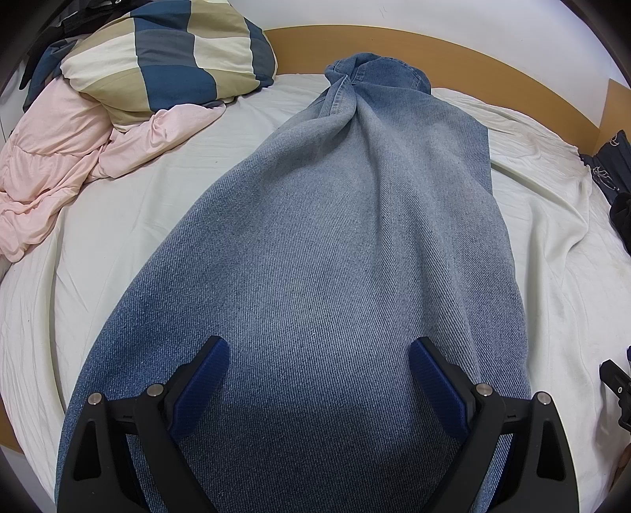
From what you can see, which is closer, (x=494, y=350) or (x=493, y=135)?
(x=494, y=350)

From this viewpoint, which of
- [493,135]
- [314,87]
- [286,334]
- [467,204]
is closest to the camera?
[286,334]

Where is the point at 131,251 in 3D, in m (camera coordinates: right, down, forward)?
(-0.155, -0.016, 0.160)

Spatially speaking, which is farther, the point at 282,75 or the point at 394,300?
the point at 282,75

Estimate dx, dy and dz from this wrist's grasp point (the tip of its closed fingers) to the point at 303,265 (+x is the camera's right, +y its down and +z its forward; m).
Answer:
(-0.007, -0.038, 0.008)

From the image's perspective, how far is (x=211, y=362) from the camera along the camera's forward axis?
0.09 m

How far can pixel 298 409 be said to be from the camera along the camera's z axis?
93mm

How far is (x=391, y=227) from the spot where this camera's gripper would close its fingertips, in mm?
76

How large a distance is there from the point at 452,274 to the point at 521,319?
5.4cm

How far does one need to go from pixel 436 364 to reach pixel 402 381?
0.02 m

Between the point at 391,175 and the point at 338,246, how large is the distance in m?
0.07

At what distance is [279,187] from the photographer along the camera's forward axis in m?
0.17

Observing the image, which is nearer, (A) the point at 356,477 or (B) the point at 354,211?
(A) the point at 356,477

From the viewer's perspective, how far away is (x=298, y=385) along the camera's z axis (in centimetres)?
10.0

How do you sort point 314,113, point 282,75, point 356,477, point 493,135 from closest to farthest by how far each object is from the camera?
point 356,477 < point 314,113 < point 493,135 < point 282,75

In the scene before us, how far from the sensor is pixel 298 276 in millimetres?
134

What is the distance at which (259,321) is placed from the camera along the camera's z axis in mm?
118

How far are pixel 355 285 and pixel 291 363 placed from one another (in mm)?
53

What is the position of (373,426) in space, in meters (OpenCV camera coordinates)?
(0.025, 0.067, 0.086)

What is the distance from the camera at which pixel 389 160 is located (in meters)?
0.17

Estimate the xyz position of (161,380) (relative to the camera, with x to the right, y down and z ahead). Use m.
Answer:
(-0.074, 0.052, 0.089)

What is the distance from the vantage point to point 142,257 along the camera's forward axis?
0.504 ft

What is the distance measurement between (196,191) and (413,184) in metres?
0.20

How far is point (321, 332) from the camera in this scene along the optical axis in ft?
0.38

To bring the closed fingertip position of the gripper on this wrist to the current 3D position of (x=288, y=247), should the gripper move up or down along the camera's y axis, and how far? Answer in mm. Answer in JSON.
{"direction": "up", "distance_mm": 48}

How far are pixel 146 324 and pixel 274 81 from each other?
83.7 centimetres

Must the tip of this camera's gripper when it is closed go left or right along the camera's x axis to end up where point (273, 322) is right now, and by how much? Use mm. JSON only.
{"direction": "left", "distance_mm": 21}
